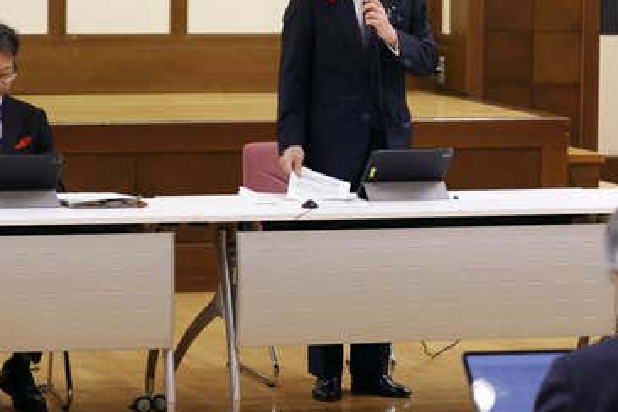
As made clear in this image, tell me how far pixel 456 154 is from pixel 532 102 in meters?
2.39

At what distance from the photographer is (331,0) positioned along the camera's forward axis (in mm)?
10851

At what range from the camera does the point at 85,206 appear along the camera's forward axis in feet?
32.7

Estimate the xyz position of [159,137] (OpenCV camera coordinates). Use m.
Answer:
(-0.61, -0.28, 14.33)

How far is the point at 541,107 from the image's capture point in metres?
17.1

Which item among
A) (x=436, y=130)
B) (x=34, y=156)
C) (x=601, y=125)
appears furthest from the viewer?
(x=601, y=125)

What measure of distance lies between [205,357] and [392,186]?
2.08 m

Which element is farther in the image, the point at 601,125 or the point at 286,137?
the point at 601,125

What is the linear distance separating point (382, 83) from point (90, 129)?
3.53 m

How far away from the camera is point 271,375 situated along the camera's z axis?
11.7 meters

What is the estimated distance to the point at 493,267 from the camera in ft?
33.5

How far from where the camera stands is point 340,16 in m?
10.8

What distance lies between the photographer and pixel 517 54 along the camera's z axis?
1702 centimetres

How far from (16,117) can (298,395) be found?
131cm

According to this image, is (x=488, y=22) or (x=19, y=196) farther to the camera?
(x=488, y=22)

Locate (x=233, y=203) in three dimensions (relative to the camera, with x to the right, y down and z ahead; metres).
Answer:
(-0.22, -0.01, 10.31)

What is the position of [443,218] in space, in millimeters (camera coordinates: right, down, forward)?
(402, 38, 10500)

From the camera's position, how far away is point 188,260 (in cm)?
1465

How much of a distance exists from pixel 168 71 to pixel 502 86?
1635mm

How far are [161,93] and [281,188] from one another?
5.99 meters

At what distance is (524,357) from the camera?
5891 mm

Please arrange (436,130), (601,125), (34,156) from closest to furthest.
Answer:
(34,156) → (436,130) → (601,125)

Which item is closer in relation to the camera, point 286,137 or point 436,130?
point 286,137
